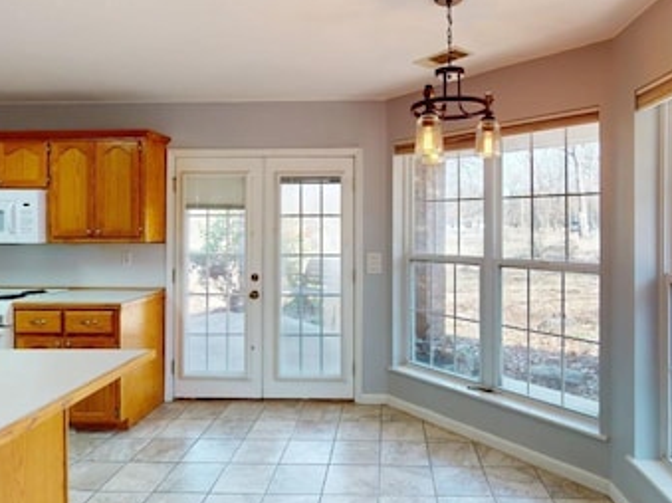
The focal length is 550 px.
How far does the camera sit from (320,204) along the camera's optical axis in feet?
14.2

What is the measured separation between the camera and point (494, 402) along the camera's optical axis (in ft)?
11.2

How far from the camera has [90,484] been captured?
10.4 ft

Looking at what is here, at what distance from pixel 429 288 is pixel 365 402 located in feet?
3.50

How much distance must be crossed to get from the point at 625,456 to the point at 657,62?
1858mm

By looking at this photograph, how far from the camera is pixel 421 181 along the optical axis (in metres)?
4.00

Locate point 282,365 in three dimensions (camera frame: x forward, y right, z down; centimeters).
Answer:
(446, -41, 90)

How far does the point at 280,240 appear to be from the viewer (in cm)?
437

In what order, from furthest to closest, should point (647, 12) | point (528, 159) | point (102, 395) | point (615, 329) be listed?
point (102, 395) > point (528, 159) > point (615, 329) > point (647, 12)

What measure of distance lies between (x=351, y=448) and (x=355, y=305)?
1141 millimetres

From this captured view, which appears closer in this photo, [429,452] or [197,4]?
[197,4]

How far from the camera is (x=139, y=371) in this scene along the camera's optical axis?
13.6 ft

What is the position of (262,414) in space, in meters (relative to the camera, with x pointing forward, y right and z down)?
(4.15, -0.52, 1.19)

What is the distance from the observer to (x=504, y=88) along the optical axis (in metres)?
3.25

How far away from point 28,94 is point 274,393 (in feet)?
9.70

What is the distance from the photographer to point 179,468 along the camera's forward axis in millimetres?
3316

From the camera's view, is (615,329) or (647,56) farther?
(615,329)

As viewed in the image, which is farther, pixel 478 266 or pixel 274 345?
pixel 274 345

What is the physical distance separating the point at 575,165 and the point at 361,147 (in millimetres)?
1733

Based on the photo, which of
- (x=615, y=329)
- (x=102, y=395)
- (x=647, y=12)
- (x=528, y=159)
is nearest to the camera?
(x=647, y=12)

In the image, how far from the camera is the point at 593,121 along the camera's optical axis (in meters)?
2.79

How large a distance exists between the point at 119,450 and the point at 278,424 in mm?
1008

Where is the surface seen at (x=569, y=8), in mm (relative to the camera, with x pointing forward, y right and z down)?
(2309, 1050, -1086)
